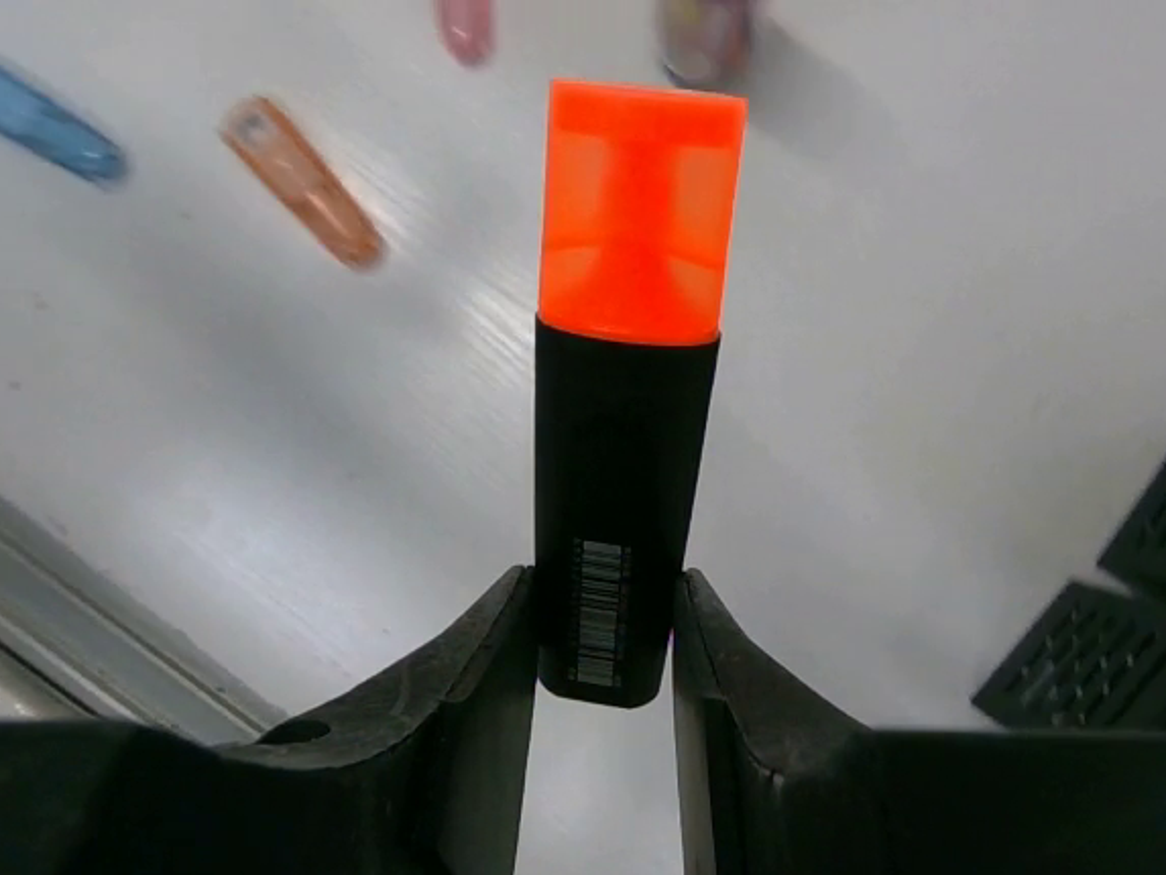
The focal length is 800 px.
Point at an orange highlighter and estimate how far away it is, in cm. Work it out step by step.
Location: (259, 131)
Edges: (236, 107), (377, 259)
Apparent span = √((377 - 236)² + (259 - 107)²) = 207 px
Physical span ≈ 8.8 cm
Distance from the camera = focal length · physical span / apparent span = 800 · 8.8 / 207 = 34.0 cm
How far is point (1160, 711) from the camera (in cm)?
26.3
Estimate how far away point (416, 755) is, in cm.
6.8
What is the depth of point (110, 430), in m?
0.364
